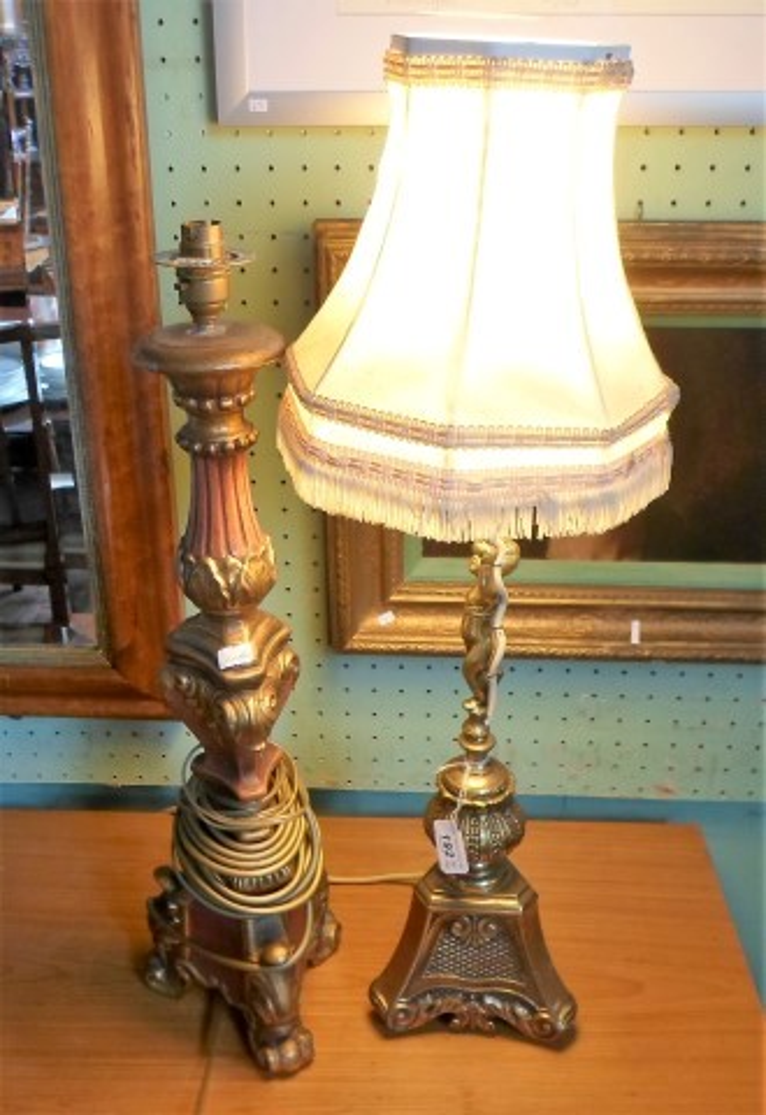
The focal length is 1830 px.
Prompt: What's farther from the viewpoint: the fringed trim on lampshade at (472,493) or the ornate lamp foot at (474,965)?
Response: It's the ornate lamp foot.

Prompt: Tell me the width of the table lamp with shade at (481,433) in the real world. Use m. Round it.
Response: About 0.27 metres across.

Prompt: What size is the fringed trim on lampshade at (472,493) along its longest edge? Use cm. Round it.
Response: I'd say 26 centimetres.

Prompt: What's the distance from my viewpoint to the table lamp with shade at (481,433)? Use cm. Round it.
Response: It's about 126 centimetres away.

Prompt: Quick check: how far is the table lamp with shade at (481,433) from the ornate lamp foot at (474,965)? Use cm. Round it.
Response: About 52 centimetres, straight-line.

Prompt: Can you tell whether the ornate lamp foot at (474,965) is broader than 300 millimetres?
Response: no

